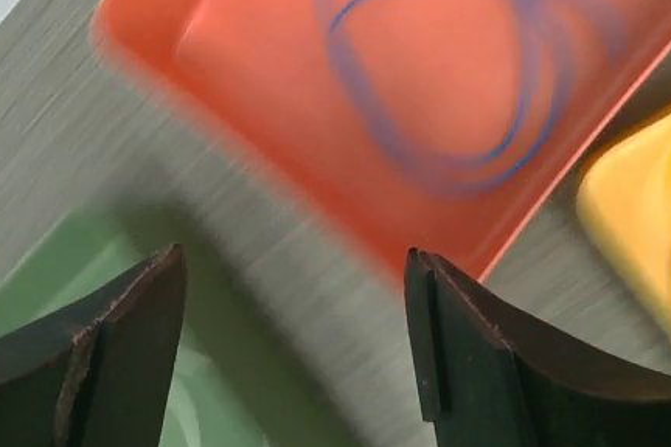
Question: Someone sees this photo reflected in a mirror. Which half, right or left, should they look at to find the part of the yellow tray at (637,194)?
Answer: left

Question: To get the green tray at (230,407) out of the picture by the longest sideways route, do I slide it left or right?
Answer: right

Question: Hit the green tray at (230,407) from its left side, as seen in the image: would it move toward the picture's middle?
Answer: yes

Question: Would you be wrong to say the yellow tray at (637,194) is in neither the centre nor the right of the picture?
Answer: yes

